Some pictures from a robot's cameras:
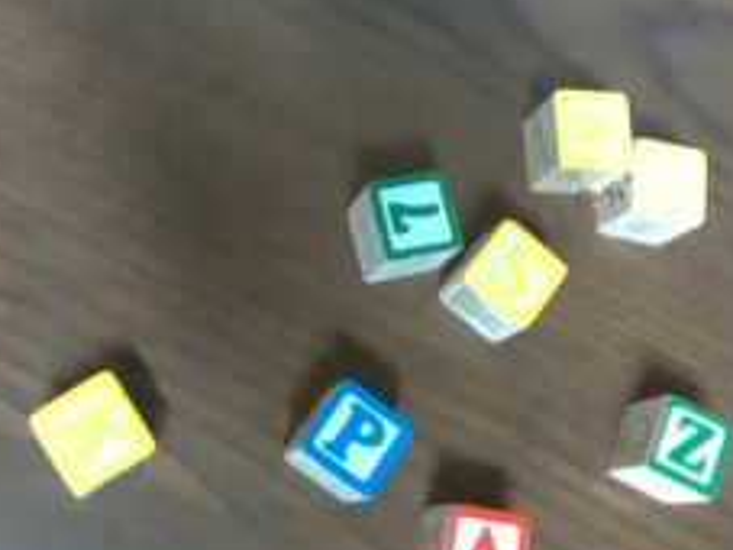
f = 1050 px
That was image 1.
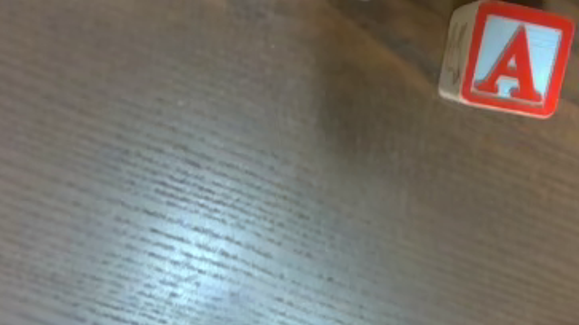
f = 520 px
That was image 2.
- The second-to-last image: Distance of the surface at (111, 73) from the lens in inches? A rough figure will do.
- The depth is 15 in.
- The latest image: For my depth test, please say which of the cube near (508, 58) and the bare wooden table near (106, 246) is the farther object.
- The bare wooden table.
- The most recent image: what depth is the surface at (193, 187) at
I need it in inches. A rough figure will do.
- 7 in from the camera.
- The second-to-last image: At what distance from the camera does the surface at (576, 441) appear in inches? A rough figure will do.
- The surface at (576, 441) sits about 16 in away.
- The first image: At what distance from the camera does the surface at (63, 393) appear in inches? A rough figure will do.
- Estimated at 14 in.
